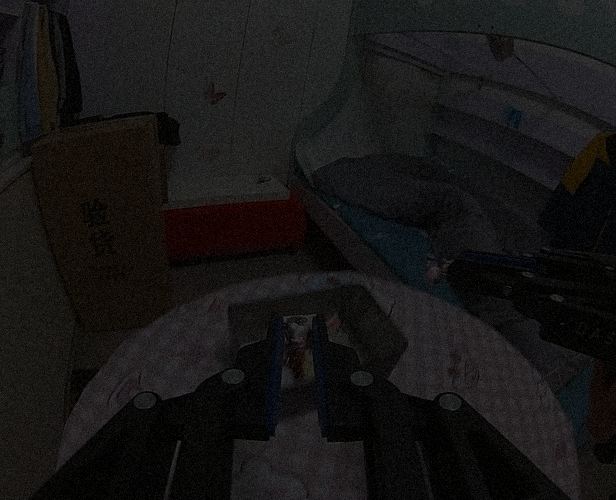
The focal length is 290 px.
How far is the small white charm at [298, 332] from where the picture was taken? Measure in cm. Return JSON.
{"estimate_cm": 12.6}
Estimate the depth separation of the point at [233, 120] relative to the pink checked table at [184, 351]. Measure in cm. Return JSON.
{"estimate_cm": 119.3}
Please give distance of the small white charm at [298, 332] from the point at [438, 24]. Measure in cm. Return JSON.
{"estimate_cm": 135.1}
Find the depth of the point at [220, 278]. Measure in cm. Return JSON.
{"estimate_cm": 144.7}
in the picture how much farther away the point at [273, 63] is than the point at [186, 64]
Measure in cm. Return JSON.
{"estimate_cm": 18.6}
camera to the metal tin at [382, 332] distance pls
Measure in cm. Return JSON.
{"estimate_cm": 27.1}
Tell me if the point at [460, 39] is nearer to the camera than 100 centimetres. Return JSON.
{"estimate": false}
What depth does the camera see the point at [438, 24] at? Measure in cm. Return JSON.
{"estimate_cm": 84.7}
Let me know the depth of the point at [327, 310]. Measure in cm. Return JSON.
{"estimate_cm": 30.6}
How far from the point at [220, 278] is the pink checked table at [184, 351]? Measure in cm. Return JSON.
{"estimate_cm": 122.2}
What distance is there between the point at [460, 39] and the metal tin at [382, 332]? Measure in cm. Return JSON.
{"estimate_cm": 237.7}
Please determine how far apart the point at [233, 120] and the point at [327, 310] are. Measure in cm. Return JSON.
{"estimate_cm": 146.8}
